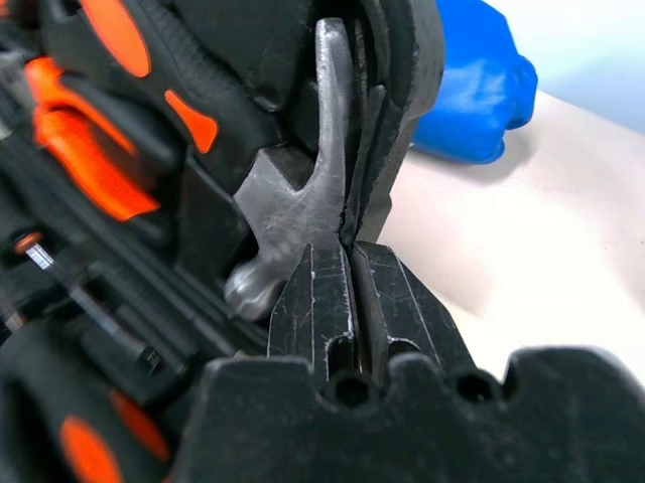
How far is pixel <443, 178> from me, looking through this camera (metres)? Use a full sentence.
The distance from the camera to pixel <443, 178> is 0.293 m.

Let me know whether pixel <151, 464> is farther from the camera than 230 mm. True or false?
false

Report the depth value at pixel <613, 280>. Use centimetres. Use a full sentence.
Pixel <613, 280> lies at roughly 25.1 cm from the camera.

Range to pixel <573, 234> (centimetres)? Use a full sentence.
The z-distance from the camera to pixel <573, 234> is 27.5 cm.

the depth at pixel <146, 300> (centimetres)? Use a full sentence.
The depth of pixel <146, 300> is 16.1 cm.

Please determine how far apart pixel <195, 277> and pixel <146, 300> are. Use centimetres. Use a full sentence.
The segment joining pixel <195, 277> and pixel <146, 300> has a length of 2.1 cm.

